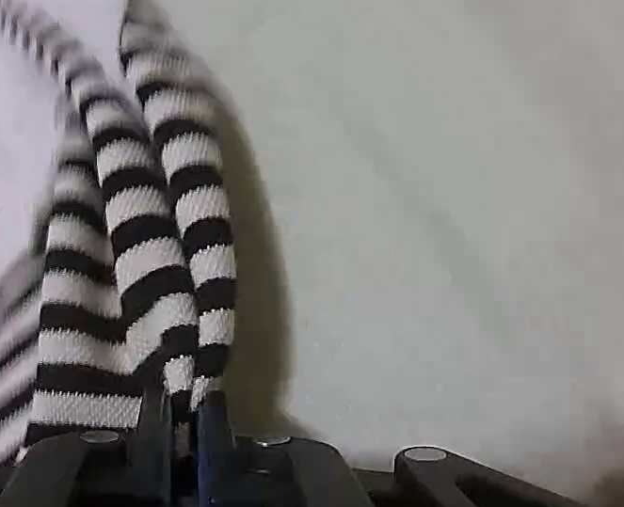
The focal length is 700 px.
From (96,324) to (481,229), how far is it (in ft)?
0.339

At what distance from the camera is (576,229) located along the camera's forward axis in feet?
0.598

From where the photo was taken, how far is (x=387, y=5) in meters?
0.219

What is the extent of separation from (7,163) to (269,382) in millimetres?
127

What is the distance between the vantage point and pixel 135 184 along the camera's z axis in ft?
0.522

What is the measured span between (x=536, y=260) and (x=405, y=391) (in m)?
0.049

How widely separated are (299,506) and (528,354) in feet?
0.354

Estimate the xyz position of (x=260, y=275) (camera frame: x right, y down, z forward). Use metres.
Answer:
(-0.015, 0.006, 0.201)

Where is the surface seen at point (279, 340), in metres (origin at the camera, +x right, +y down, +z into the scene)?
(-0.009, 0.024, 0.193)

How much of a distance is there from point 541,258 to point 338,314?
0.187 ft

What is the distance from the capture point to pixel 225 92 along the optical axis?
0.736 feet

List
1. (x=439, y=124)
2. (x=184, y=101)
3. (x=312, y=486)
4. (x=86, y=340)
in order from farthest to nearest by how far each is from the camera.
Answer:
(x=439, y=124), (x=184, y=101), (x=86, y=340), (x=312, y=486)

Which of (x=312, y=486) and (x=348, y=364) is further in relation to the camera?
(x=348, y=364)

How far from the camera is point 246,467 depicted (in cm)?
9.9

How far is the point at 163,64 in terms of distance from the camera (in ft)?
0.586

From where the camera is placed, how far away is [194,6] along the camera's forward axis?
240 mm

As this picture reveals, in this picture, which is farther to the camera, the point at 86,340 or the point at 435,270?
the point at 435,270

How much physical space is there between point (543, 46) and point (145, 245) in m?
0.133

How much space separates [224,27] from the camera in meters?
0.233

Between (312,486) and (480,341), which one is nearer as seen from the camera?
(312,486)

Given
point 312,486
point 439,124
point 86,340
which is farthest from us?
point 439,124

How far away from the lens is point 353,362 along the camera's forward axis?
186 millimetres

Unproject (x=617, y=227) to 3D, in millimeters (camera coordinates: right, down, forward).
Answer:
(84, -7, 180)
